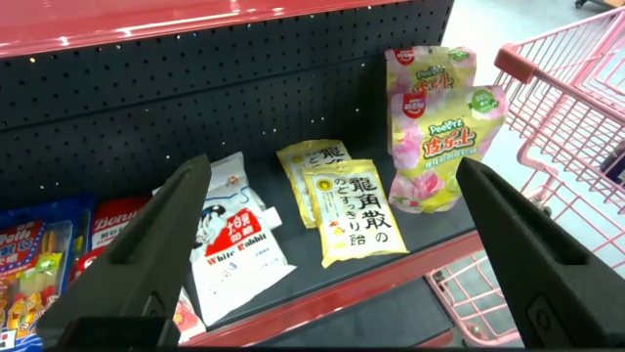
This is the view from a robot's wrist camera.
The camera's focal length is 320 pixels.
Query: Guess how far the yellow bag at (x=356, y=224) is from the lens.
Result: Somewhere near 48.9cm.
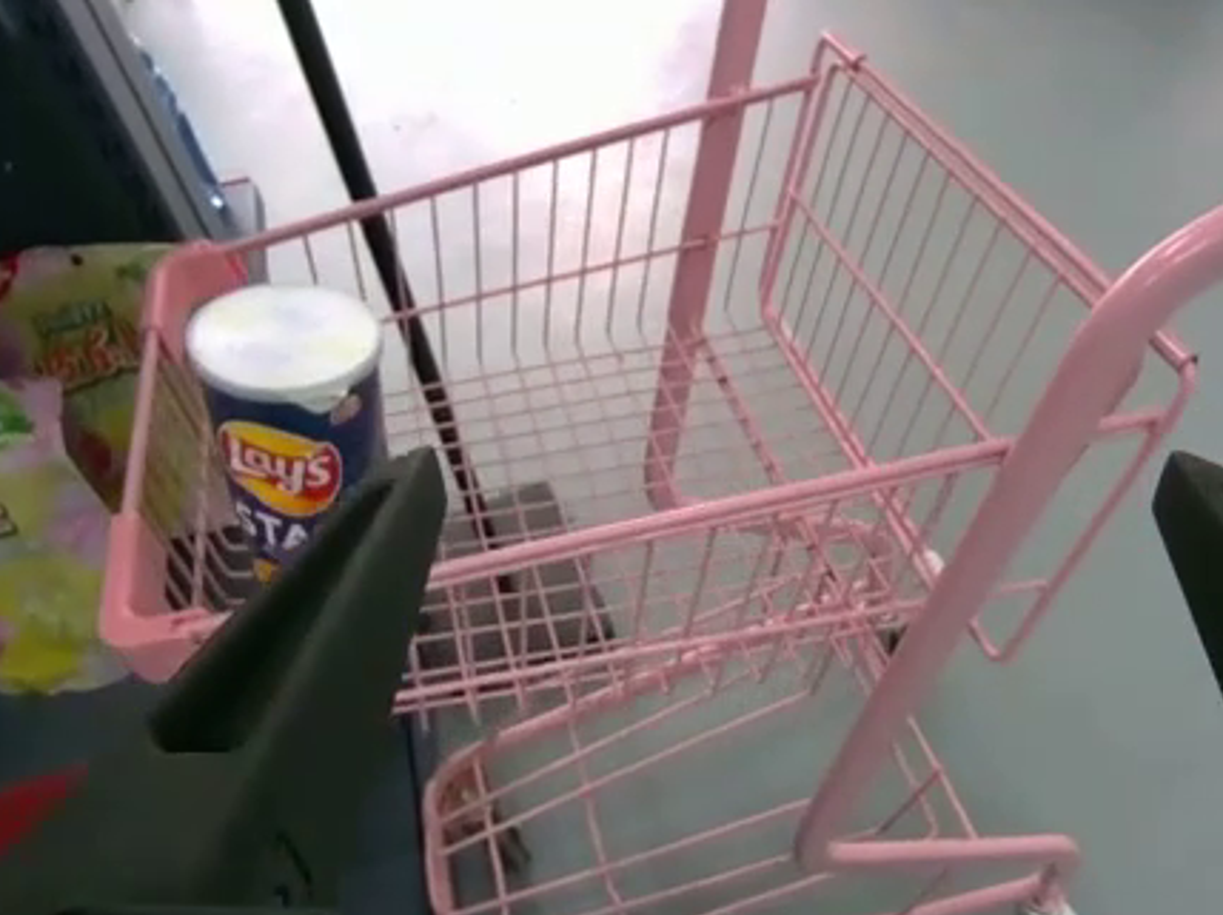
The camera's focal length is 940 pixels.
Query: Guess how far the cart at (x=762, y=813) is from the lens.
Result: Somewhere near 104.3cm.
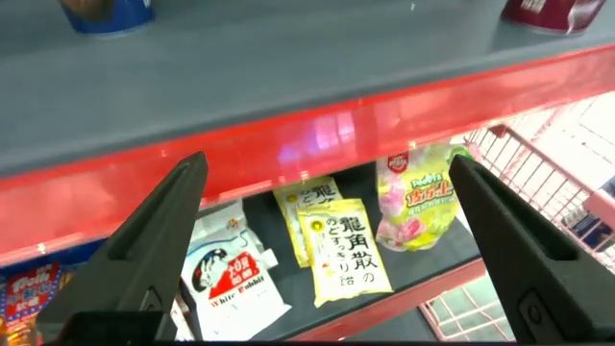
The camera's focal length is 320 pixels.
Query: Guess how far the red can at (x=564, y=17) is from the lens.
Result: Somewhere near 23.9cm.
